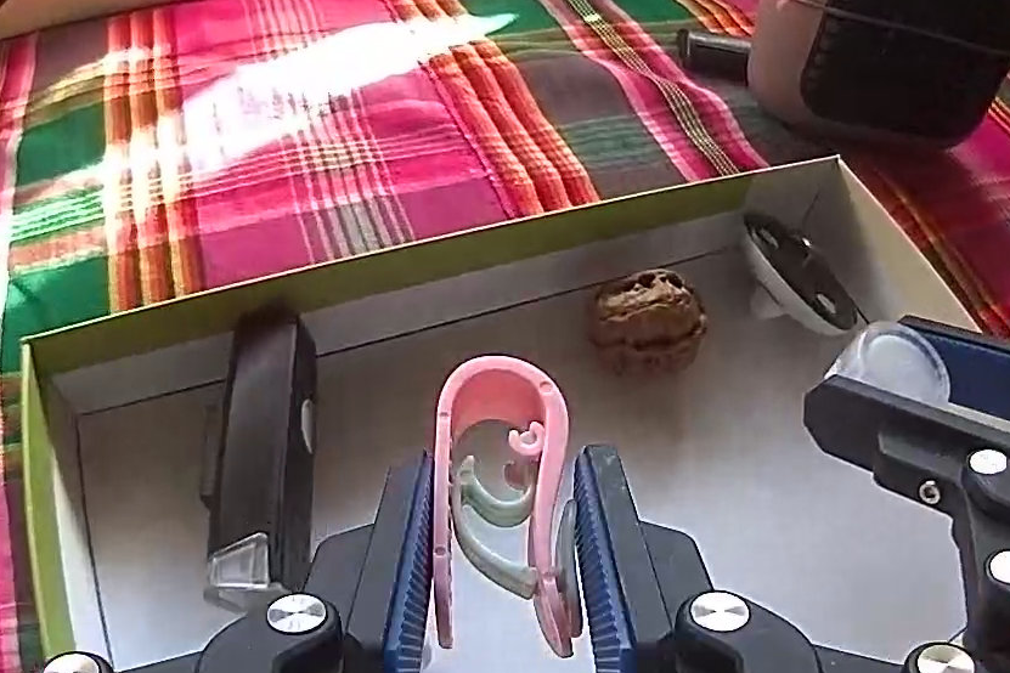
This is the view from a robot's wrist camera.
Would a student be correct in claiming the camera is closer to the walnut than to the pink plastic clip?
no
With scissors working down from the picture's top, which of the pink plastic clip or the walnut do they reach first?
the walnut
If the camera's view of one object were obstructed by the other after lining them up, which would be getting obstructed, the walnut or the pink plastic clip?
the walnut
After rotating the image 180 degrees, would the walnut be shown lower than the pink plastic clip?
yes
